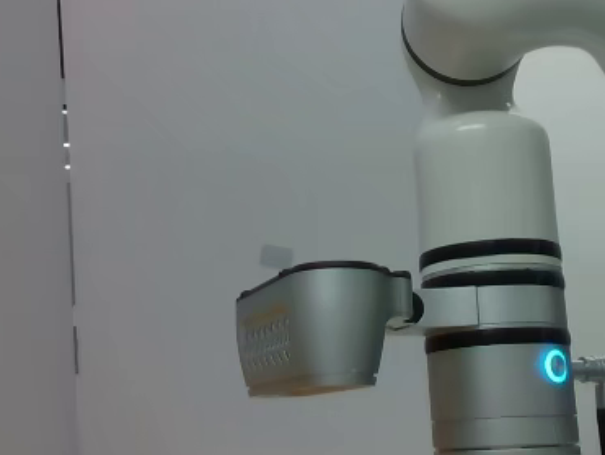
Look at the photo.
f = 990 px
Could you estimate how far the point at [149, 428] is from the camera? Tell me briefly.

The point at [149, 428] sits 87.7 cm from the camera.

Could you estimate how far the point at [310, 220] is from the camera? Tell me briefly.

The point at [310, 220] sits 85.3 cm from the camera.

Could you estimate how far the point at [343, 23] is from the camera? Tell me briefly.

The point at [343, 23] sits 85.7 cm from the camera.

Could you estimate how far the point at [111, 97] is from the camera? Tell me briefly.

The point at [111, 97] sits 90.0 cm from the camera.

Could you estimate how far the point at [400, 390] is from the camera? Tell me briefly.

The point at [400, 390] sits 82.9 cm from the camera.

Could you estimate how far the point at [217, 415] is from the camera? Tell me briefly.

The point at [217, 415] sits 86.3 cm from the camera.

